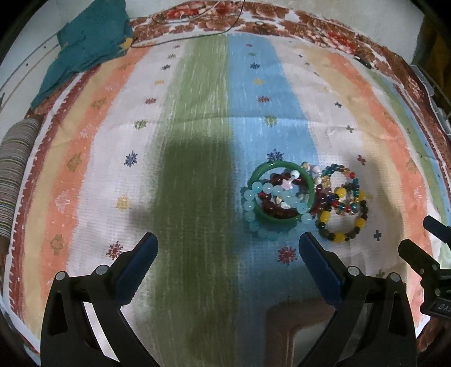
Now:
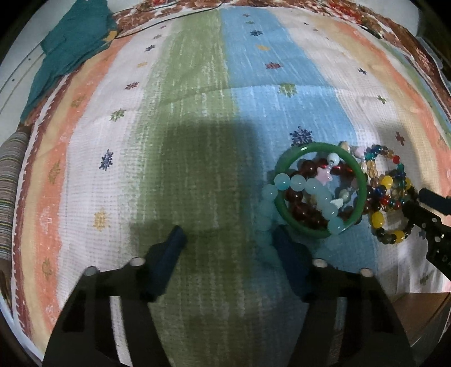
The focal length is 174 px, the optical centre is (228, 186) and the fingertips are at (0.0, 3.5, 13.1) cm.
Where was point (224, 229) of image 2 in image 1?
[216, 213]
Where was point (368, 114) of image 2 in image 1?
[333, 141]
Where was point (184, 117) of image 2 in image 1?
[193, 135]
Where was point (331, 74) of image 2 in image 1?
[309, 107]
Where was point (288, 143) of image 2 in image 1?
[265, 161]
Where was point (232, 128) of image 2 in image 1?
[227, 147]
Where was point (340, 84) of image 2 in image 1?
[314, 117]
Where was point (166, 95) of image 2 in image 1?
[179, 115]
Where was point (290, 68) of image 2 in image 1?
[276, 101]
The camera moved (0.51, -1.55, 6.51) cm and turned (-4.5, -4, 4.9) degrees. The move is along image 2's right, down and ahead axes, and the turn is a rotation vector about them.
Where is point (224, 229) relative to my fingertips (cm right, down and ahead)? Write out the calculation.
In image 1: (216, 213)
Lens distortion: small
With the camera's turn undone = (216, 213) rotated by (4.5, 4, -4.9) degrees = (230, 200)
Shift in y = 200 - 229 = -29 px
Pixels from centre = 200 - 186 = 14 px
Depth = (focal length * move down - pixels from centre * move ahead) / shift = (174 * (-1.55) - 14 * 6.51) / (-29) = (-269.7 - 91.14) / (-29) = -360.84 / (-29) = 12.4 cm
Right of the camera = (x - centre x) * depth / focal length = (224 - 228) * 12.4 / 174 = -0.3 cm
Down from the camera = (y - centre y) * depth / focal length = (229 - 186) * 12.4 / 174 = 3.1 cm
Offset = (right, down, depth) - fingertips = (-0.3, 3.1, 12.4) - (0.0, 3.5, 13.1) = (-0.3, -0.4, -0.7) cm
Between the fingers? yes
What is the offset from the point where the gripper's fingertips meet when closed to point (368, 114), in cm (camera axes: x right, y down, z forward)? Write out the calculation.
In image 1: (333, 141)
Lens distortion: too large to triangulate
Estimated depth: about 13.8 cm
Right of the camera: about 16.2 cm
Down from the camera: about -8.3 cm
Offset = (right, down, depth) - fingertips = (16.2, -8.3, 13.8) - (0.0, 3.5, 13.1) = (16.2, -11.8, 0.7) cm
Between the fingers? no
